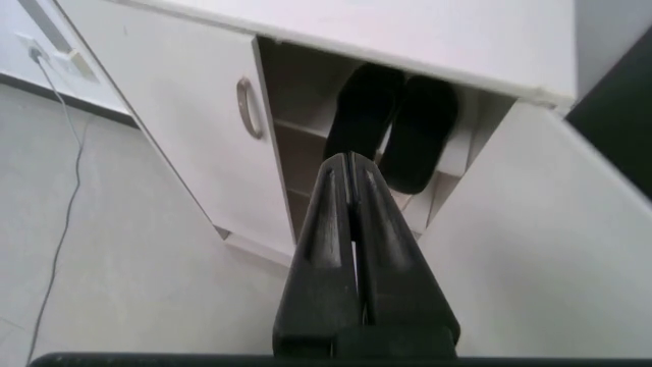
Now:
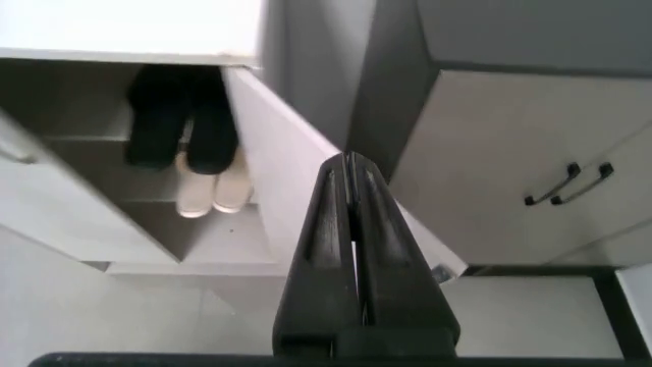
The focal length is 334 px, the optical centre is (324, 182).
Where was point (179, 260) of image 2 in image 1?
hidden
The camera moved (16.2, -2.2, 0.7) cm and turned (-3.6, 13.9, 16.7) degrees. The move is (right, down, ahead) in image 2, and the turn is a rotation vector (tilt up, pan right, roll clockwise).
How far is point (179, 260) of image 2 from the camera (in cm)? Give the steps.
Same point in image 1: hidden, so can't triangulate
Depth ≈ 89.9 cm
